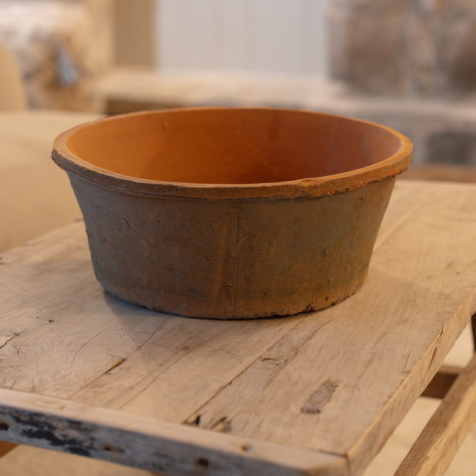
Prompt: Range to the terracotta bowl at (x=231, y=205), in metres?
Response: It's roughly 0.960 m from the lens.

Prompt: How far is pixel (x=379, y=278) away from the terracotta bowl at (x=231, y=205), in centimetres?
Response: 22.6 cm or so.

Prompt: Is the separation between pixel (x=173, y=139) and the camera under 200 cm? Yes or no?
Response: Yes.

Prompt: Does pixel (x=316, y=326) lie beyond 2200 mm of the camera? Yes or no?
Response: No.

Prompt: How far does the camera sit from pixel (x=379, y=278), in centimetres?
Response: Close to 111.4 cm.

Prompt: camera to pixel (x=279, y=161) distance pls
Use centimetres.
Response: About 125.5 cm.

